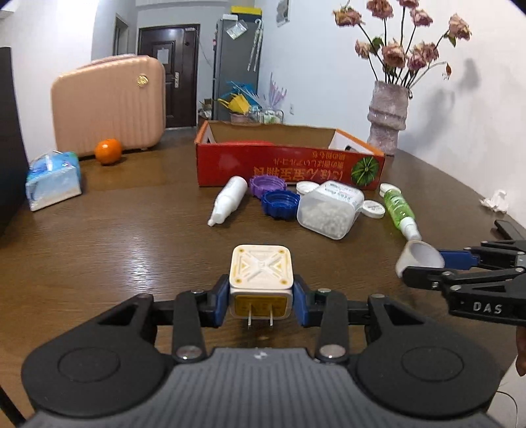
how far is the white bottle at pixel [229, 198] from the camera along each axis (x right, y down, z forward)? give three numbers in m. (-0.039, -0.026, 0.294)
